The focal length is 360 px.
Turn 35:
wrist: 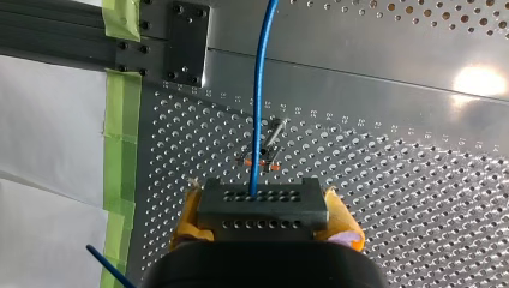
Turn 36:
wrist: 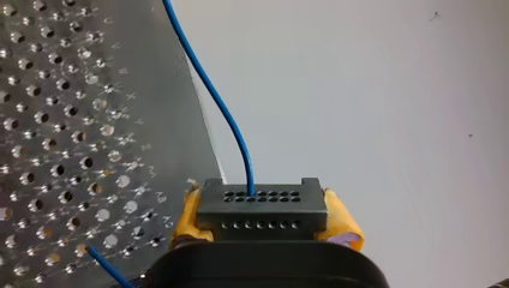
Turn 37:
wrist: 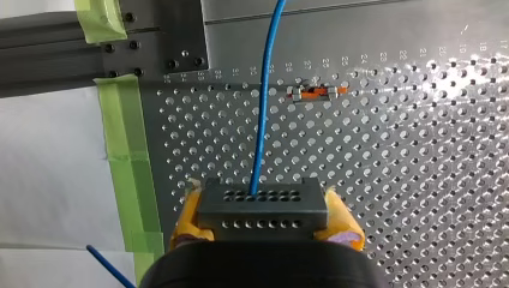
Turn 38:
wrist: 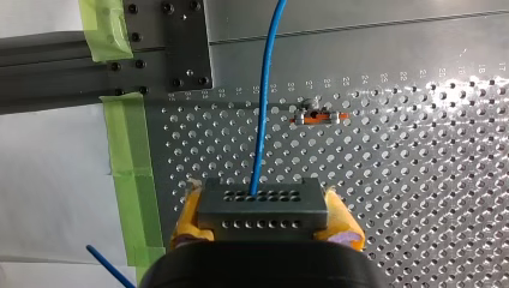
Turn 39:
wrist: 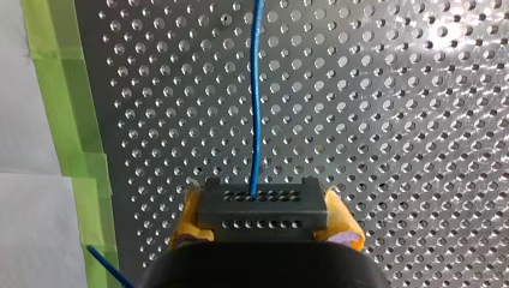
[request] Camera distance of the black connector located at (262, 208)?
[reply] approximately 11.5 cm
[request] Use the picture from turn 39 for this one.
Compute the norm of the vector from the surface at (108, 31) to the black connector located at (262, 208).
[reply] approximately 28.0 cm
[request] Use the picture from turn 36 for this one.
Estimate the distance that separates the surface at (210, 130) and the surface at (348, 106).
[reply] approximately 13.5 cm
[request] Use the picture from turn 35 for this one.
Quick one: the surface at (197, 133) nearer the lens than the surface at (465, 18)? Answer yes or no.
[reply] no
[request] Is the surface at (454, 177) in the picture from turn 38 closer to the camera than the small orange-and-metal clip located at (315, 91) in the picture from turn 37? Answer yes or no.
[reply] no
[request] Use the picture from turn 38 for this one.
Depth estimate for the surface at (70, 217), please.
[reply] approximately 46.4 cm
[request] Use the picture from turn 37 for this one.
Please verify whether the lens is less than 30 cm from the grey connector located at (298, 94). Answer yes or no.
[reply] yes
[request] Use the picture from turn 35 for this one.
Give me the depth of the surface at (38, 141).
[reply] approximately 54.8 cm
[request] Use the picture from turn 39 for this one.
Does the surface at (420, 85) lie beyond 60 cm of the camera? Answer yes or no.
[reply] no
